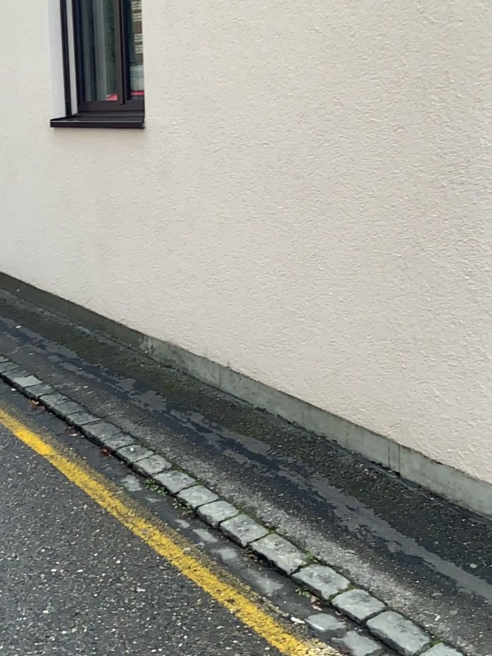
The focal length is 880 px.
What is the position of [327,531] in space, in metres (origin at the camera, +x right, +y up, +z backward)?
(0.29, -0.73, -3.32)

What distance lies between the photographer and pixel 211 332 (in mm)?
4522

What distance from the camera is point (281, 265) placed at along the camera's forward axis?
3.99 metres

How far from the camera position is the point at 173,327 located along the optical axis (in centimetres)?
479

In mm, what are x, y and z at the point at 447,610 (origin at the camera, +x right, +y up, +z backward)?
(626, -874, -2893)

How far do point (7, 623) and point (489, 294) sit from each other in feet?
6.33

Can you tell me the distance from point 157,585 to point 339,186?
1.70m

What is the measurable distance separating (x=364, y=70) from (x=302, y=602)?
195cm

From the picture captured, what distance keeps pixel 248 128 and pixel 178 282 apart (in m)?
1.02

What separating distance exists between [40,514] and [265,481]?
90cm

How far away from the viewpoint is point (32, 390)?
15.5ft

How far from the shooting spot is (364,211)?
3538 millimetres

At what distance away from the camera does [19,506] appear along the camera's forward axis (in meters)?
3.46

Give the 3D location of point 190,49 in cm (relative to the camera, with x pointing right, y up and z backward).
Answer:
(-28, 139, -431)

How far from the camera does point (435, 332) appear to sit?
3.38 m

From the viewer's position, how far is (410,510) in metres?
3.43

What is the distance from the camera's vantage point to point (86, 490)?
365cm
